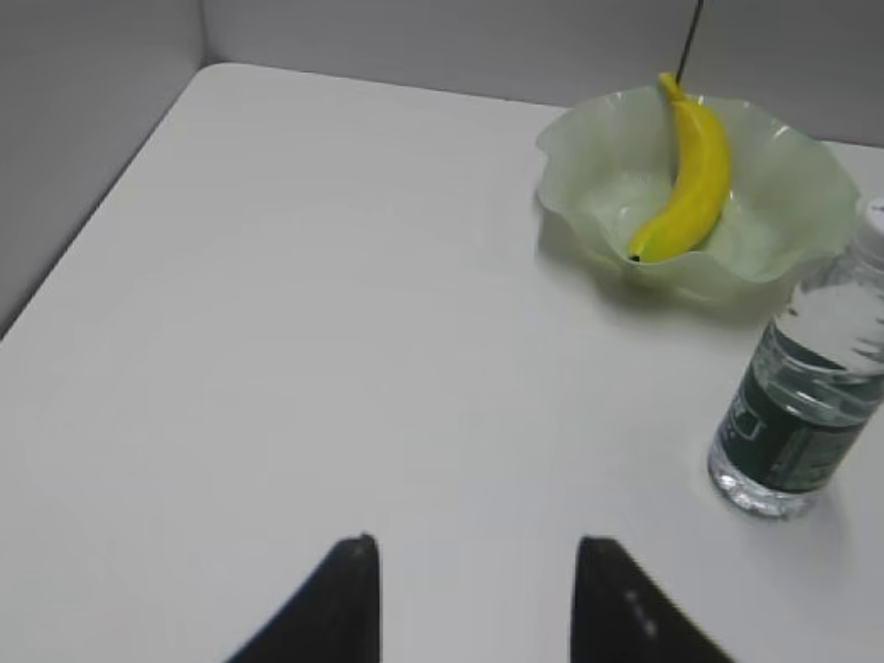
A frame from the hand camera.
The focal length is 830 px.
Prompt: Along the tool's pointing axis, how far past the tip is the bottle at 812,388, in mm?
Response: Along the tool axis, the bottle at 812,388 sits beyond the tool tip by 239 mm.

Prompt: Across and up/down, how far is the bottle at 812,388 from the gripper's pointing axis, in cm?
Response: The sideways and vertical offset from the gripper's axis to the bottle at 812,388 is 15.2 cm to the right and 6.5 cm down.

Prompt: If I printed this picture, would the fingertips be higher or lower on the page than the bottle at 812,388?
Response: The fingertips are lower in the picture.

